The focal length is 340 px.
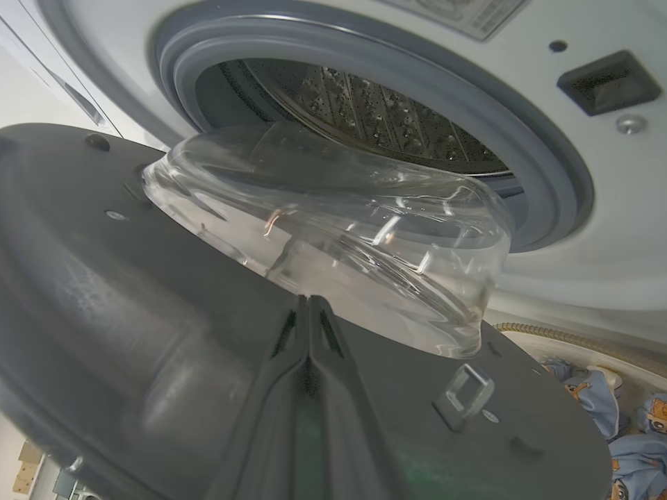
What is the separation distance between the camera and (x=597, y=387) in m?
0.41

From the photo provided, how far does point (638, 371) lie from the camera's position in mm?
354

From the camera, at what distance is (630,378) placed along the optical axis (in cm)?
37.5

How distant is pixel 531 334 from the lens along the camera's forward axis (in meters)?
0.45

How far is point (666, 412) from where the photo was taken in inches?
14.70

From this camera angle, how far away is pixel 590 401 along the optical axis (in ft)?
1.31
